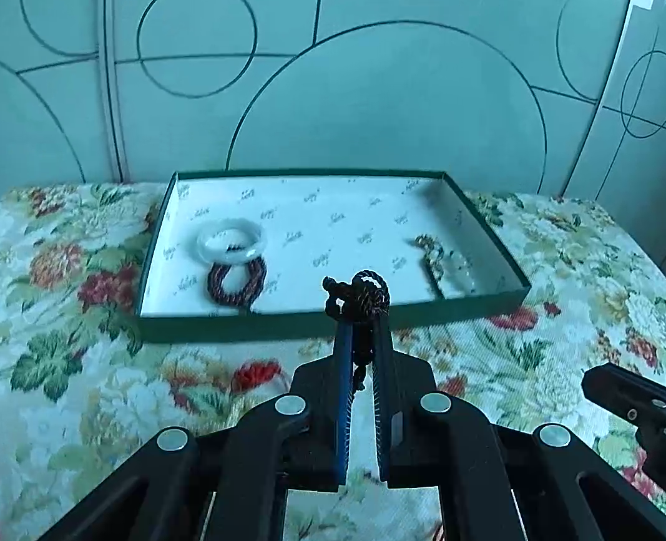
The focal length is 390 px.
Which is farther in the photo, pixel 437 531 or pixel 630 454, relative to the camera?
pixel 630 454

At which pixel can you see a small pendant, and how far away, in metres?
(440,258), 0.382 metres

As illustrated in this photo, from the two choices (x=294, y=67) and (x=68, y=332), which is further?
(x=294, y=67)

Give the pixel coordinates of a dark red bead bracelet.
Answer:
(236, 283)

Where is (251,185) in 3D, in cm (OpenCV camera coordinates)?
(-9.4, -9.5, 42.4)

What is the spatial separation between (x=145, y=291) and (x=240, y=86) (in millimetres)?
278

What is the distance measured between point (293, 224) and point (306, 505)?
0.278 m

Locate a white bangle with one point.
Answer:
(230, 239)

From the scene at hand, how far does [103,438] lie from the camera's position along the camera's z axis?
0.690ft

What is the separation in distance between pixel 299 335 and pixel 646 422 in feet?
0.783

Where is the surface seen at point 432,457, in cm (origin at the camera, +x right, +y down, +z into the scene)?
(1.9, 3.8, 6.9)

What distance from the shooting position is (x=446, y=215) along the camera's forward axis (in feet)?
1.459

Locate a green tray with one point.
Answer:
(334, 317)

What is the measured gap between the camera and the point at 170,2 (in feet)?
1.081

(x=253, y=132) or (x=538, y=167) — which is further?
(x=538, y=167)

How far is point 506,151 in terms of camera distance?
0.519m

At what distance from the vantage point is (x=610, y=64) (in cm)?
42.2

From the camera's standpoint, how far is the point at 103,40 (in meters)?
0.340

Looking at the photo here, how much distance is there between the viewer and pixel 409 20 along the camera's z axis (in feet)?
1.249

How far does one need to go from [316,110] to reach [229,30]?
151 millimetres

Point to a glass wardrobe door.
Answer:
[359, 35]

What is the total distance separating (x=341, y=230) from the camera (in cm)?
40.4
